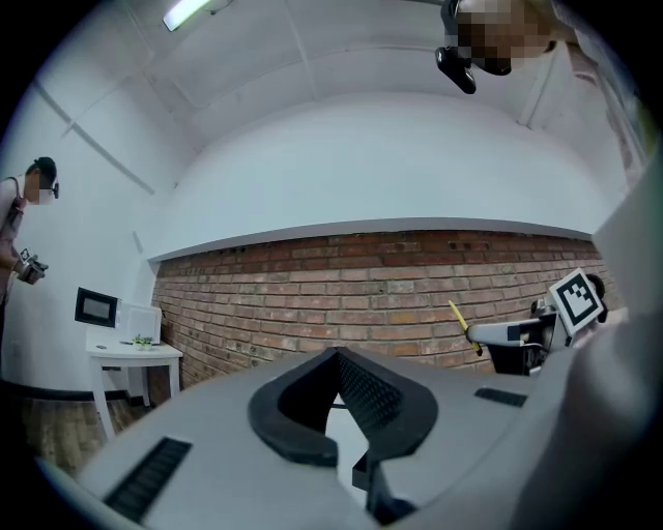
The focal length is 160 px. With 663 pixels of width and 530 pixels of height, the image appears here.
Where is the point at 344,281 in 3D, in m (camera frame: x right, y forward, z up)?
(0.044, 0.644, -0.063)

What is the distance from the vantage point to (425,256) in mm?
602

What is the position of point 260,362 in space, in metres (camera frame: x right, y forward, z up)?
(-0.327, 0.595, -0.434)

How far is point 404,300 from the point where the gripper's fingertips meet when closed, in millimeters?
534

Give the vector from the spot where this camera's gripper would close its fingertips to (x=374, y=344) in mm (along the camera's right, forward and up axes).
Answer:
(144, 427, -239)

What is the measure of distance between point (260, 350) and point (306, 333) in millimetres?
240

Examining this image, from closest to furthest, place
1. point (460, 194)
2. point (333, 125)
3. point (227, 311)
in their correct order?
point (460, 194) < point (227, 311) < point (333, 125)

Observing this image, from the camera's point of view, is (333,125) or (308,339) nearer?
(308,339)

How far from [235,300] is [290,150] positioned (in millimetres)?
950

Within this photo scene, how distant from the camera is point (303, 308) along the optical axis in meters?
0.642

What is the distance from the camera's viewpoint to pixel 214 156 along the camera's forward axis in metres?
1.188

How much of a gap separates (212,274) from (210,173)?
0.971 m

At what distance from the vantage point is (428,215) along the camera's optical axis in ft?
1.668

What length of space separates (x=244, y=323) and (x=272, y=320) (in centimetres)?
16.6

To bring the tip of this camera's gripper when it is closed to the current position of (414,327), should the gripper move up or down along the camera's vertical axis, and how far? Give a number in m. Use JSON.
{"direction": "down", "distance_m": 0.178}

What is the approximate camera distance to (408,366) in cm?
7.9

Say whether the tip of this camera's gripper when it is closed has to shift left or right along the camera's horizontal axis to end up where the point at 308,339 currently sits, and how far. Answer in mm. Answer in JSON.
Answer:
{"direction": "left", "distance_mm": 111}

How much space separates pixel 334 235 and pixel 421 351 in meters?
0.607

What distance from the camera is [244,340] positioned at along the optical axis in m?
0.646

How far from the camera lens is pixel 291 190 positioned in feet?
2.280

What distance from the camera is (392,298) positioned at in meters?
0.580

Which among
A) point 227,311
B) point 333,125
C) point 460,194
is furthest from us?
point 333,125

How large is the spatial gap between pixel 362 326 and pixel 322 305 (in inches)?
7.00

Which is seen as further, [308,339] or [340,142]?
[340,142]

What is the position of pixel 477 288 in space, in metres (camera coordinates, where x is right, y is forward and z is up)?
(0.591, 0.508, -0.092)

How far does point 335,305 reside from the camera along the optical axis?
617mm

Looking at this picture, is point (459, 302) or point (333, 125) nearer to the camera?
point (459, 302)
